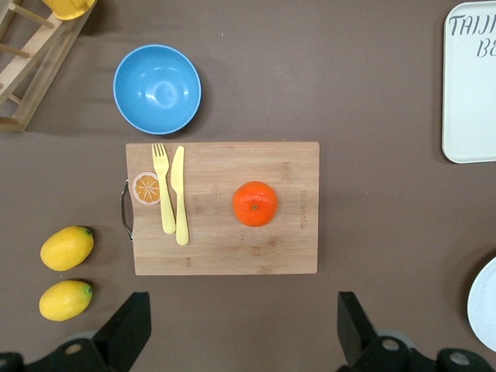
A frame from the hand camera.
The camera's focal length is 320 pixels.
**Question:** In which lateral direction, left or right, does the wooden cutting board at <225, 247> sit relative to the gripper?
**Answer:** left

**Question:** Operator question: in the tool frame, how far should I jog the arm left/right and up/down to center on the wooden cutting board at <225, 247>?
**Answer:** left: 0.062 m, down: 0.094 m

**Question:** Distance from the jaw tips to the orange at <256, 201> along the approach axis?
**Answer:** 0.333 m

